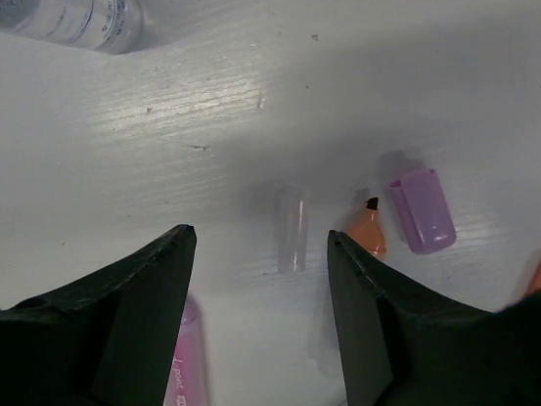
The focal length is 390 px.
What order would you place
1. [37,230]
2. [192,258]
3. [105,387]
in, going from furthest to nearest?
[37,230]
[192,258]
[105,387]

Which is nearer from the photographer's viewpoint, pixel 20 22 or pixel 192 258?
pixel 20 22

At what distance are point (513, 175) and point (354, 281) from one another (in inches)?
5.50

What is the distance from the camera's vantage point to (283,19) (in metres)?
0.176

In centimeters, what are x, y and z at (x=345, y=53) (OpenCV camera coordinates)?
(3.5, -7.0, 17.8)

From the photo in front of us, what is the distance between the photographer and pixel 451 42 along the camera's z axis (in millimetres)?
175

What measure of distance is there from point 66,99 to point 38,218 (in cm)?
6.7

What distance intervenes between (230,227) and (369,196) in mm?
74

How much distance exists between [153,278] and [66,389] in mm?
40

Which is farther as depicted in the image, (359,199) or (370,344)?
(359,199)

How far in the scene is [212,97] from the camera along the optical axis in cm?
18.7

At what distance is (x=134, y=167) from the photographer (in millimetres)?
198

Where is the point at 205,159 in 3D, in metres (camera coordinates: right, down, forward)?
(-0.033, -0.022, 0.195)

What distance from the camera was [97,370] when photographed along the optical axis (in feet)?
0.239

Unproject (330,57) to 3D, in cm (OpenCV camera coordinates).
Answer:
(2.8, -6.9, 17.9)

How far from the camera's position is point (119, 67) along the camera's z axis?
185 mm

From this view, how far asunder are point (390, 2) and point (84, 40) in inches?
5.23

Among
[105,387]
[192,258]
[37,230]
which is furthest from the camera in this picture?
[37,230]

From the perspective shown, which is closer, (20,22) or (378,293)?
(378,293)

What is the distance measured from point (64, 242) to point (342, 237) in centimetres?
16.0

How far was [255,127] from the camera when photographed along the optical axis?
0.623 ft

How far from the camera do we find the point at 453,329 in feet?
0.147

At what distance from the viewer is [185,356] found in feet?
0.715
